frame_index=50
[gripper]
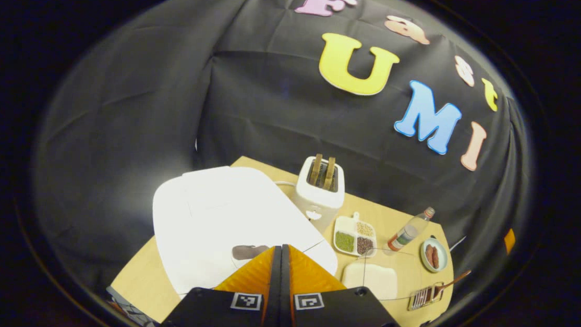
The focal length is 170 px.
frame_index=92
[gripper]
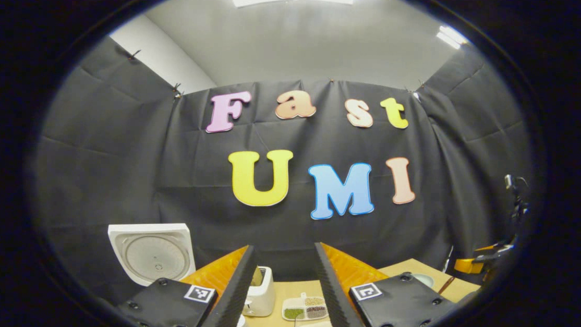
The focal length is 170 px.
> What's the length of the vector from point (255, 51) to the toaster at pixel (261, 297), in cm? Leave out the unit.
269.2
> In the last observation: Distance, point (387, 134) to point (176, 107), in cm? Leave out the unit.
153.9
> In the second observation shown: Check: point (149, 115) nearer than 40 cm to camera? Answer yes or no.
no
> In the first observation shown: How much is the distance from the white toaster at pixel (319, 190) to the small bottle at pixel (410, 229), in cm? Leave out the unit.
35.9
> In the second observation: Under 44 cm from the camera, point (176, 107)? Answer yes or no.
no
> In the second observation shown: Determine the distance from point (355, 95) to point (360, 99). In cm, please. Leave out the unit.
5.4
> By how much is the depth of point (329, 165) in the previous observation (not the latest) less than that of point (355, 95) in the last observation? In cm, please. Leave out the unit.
52.1
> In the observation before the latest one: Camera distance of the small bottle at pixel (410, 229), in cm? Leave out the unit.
40.1
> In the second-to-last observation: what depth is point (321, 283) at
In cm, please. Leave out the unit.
7.6
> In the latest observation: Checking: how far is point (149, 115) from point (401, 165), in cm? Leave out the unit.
164.7
